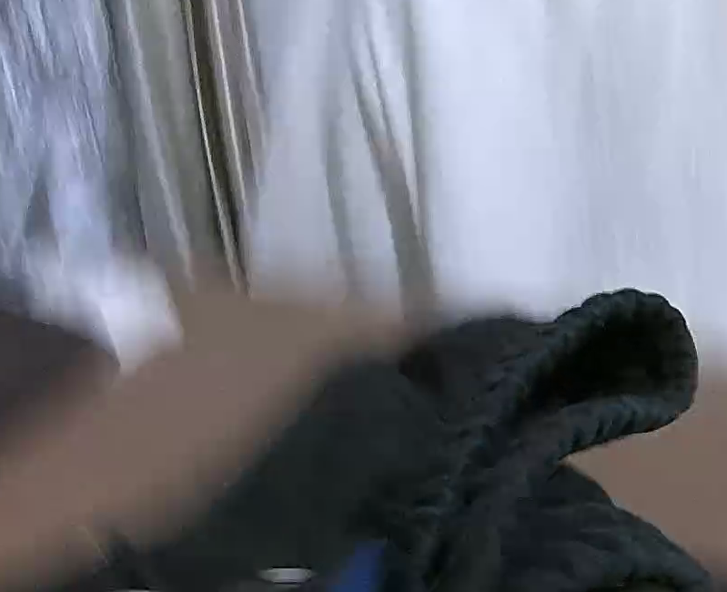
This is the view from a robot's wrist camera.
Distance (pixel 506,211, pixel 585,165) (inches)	5
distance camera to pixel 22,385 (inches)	22
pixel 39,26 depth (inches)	49
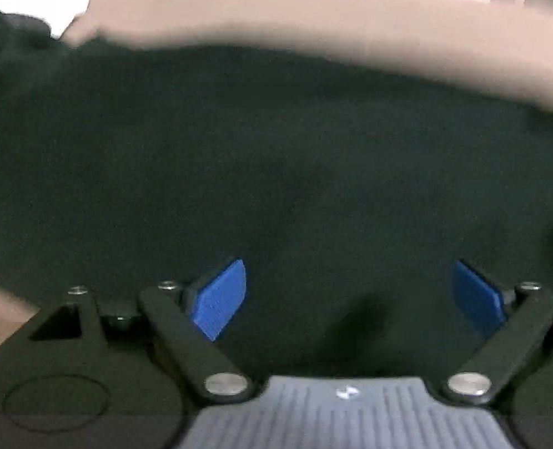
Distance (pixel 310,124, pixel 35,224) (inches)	7
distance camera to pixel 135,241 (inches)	8
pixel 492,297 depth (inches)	4
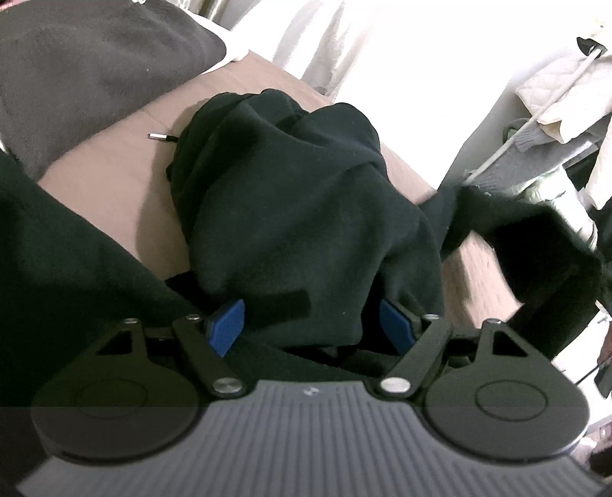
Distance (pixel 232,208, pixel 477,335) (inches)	6
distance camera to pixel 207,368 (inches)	3
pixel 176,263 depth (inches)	9
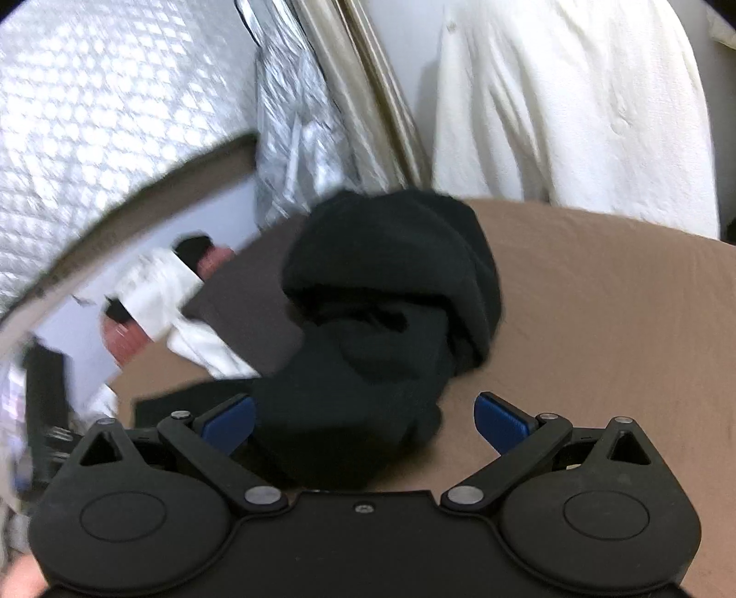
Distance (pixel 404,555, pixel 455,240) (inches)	10
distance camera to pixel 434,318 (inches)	11
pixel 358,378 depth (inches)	12
